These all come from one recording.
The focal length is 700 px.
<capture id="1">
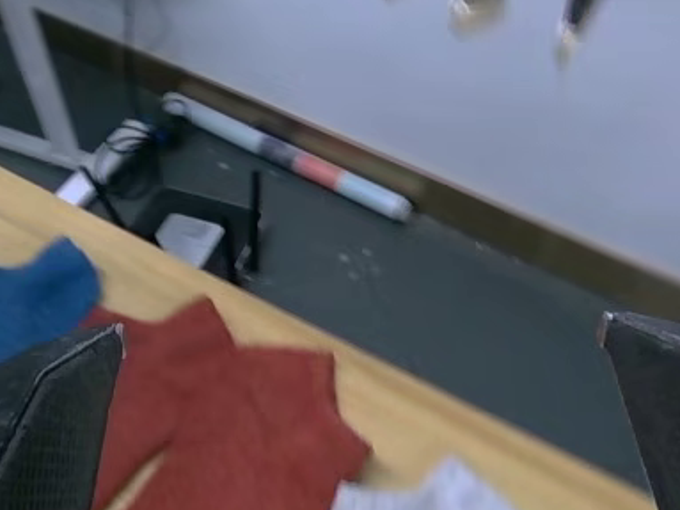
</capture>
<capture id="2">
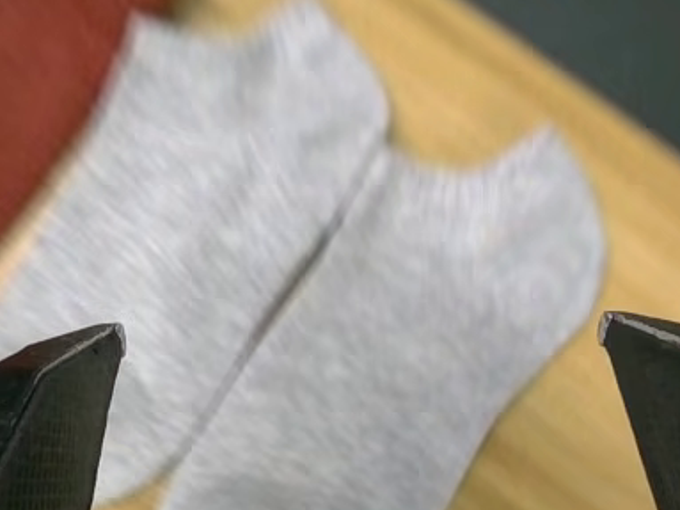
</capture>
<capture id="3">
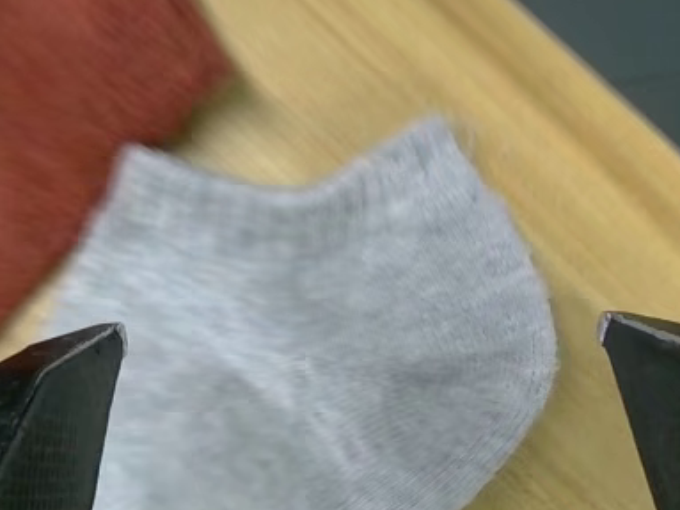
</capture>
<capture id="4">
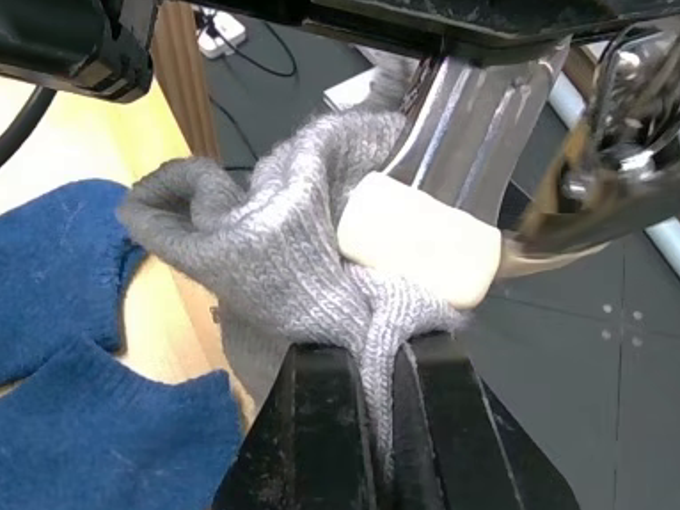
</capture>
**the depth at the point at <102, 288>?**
It's 11.8 in away.

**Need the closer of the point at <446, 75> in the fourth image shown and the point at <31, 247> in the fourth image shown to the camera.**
The point at <446, 75> in the fourth image shown, it seems.

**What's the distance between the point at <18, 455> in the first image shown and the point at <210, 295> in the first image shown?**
They're about 12.8 in apart.

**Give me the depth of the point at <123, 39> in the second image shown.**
9.3 in, roughly.

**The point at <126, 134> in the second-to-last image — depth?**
The camera is 5.6 in from the point at <126, 134> in the second-to-last image.

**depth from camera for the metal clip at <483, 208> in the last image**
Looks like 3.9 in.

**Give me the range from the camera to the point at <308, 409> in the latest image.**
Its depth is about 2.9 in.

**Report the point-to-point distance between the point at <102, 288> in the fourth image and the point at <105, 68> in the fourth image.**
roughly 9.2 in

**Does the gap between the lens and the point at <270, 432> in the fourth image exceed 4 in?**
No.

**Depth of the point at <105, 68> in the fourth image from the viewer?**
Somewhere near 3.2 in.

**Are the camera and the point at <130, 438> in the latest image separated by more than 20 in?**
No.

